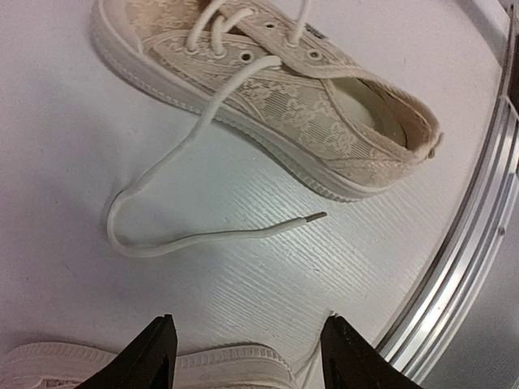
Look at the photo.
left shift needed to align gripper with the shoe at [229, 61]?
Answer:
yes
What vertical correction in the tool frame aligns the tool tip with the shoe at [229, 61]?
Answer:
9.0 centimeters up
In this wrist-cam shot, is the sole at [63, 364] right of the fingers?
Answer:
no
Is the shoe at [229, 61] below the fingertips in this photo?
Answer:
no
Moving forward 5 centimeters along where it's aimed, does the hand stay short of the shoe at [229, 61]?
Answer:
yes
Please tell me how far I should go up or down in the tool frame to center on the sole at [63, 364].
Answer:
9.0 centimeters down
